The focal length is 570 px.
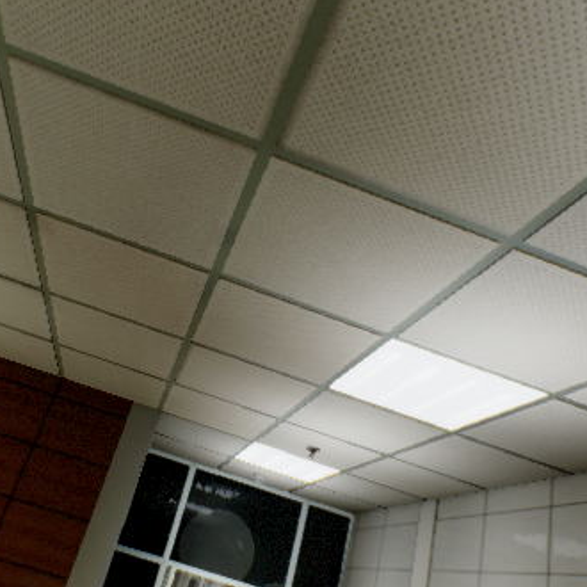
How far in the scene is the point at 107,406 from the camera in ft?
17.6

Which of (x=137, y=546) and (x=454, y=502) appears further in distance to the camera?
(x=137, y=546)

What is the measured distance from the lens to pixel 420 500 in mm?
6124

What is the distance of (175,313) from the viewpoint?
3.50m

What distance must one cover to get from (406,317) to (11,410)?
400 centimetres

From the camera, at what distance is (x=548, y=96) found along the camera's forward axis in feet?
5.70

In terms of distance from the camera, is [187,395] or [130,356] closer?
[130,356]

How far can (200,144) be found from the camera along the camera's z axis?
2.18 m

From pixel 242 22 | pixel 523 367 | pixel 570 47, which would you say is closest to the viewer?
pixel 570 47

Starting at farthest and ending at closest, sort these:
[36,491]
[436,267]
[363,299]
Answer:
[36,491] → [363,299] → [436,267]

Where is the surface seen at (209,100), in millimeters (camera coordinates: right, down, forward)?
(-300, -654, 1984)

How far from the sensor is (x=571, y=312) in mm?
2597

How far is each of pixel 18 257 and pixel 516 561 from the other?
4305 mm

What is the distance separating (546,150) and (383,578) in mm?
5744

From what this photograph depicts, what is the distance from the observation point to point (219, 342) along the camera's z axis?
373 centimetres

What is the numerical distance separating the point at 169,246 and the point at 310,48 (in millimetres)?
1361

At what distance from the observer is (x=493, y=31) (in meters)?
1.60

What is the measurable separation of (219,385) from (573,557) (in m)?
2.78

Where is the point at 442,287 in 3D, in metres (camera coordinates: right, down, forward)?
(0.65, -0.02, 2.64)

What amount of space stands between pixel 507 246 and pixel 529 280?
23 cm

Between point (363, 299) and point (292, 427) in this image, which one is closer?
point (363, 299)

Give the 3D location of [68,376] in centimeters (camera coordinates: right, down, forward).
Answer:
(-218, 81, 524)

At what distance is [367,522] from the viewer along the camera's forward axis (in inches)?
285
